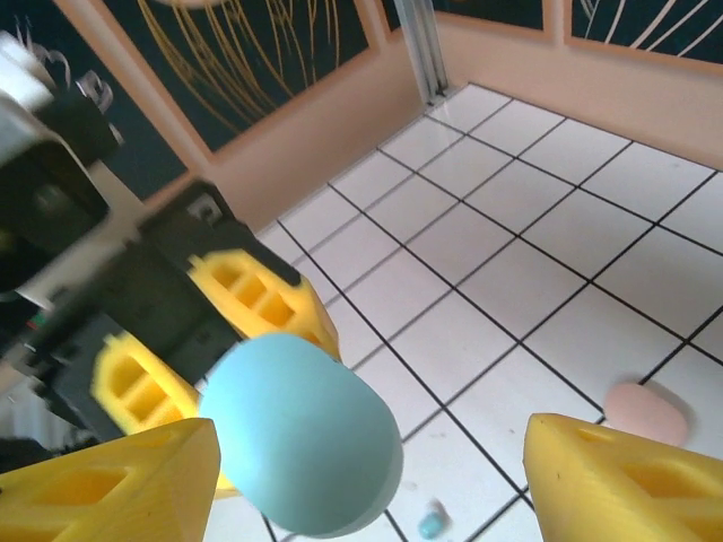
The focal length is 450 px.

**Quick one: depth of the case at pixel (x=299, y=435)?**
10.7 centimeters

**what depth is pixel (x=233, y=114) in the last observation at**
66.3 centimeters

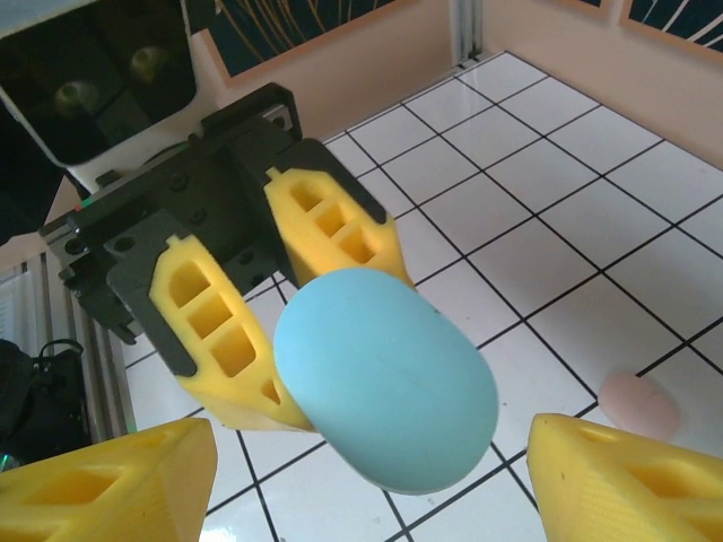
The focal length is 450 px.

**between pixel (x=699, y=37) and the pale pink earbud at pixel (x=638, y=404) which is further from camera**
Pixel (x=699, y=37)

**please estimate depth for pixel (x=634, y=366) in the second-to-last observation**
39.4 centimeters

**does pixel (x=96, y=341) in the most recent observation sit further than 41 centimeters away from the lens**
Yes

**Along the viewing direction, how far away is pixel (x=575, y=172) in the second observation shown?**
54.5 centimeters

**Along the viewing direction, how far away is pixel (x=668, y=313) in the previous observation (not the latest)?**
41.2 centimeters

